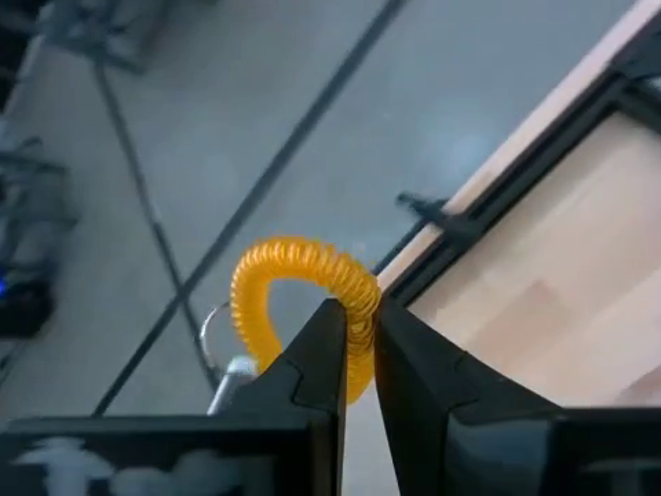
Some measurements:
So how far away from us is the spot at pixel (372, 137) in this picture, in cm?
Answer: 155.0
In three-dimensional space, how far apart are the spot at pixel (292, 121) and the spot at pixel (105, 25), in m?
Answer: 1.617
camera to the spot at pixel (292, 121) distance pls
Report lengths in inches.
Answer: 71.8
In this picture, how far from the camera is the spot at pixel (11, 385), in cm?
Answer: 369.3
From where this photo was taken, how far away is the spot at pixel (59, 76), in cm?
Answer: 374.7
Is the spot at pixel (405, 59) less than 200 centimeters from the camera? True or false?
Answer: True.
